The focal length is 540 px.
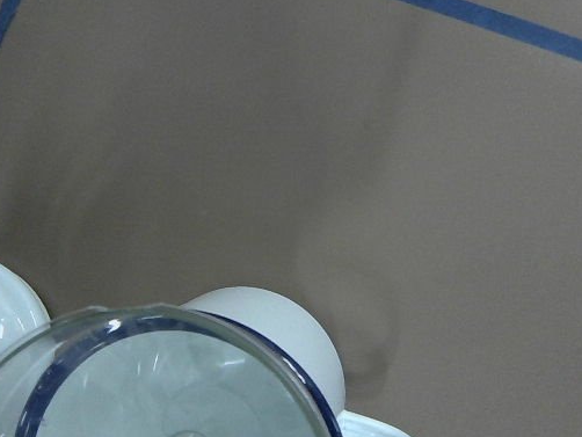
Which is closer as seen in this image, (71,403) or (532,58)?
(71,403)

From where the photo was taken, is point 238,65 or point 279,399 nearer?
point 279,399

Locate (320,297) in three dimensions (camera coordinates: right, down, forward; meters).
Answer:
(0.014, 0.038, 0.263)

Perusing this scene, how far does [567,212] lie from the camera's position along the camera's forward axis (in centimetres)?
24.7

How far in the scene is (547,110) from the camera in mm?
247

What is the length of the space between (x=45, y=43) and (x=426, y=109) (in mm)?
199

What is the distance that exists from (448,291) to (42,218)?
0.686 ft

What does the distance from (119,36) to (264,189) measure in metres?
0.110

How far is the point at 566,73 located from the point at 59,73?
0.251 metres

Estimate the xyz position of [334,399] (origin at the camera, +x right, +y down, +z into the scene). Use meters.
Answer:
(0.020, 0.082, 0.249)

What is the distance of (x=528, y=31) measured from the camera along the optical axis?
9.72 inches

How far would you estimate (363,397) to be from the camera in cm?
26.1

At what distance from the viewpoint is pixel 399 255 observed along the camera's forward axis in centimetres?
25.8

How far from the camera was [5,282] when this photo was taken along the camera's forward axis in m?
0.280

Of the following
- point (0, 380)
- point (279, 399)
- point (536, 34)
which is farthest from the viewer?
point (0, 380)

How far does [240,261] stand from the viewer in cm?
26.9

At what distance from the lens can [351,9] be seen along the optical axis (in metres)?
0.259

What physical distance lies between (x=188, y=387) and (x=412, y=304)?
0.119m

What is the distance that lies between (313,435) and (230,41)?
187 millimetres

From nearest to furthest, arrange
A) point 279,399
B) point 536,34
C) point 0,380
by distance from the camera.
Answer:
1. point 279,399
2. point 536,34
3. point 0,380

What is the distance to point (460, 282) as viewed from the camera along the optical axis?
25.4 cm

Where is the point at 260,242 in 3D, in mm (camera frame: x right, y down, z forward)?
(-15, 12, 267)
